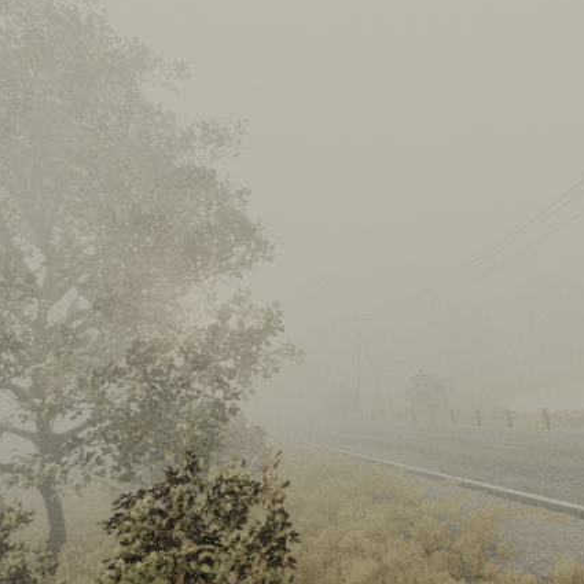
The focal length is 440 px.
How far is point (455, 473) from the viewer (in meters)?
14.5

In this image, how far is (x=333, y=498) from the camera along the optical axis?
1312cm

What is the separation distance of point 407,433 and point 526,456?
1154cm

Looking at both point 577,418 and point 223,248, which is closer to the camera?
point 223,248

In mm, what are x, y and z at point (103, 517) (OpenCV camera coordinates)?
(-7444, 9009, 17325)

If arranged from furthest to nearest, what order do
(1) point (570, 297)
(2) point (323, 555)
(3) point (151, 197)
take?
1. (1) point (570, 297)
2. (3) point (151, 197)
3. (2) point (323, 555)

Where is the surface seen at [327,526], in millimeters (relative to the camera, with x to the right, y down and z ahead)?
(960, 6254, 11331)

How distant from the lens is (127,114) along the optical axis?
14.2m

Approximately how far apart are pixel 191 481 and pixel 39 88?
1368 centimetres

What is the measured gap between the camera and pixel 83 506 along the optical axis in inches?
840

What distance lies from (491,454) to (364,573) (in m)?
10.3

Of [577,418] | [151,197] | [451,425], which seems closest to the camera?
[151,197]

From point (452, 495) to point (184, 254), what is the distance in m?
11.3

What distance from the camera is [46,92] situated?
1392 cm

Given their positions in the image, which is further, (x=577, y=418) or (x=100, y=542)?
(x=577, y=418)

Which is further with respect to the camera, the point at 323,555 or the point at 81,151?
the point at 81,151

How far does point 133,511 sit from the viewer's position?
5871 mm

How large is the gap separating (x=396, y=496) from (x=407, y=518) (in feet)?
6.78

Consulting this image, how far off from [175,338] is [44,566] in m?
7.78

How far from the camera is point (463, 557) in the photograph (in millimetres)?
7817
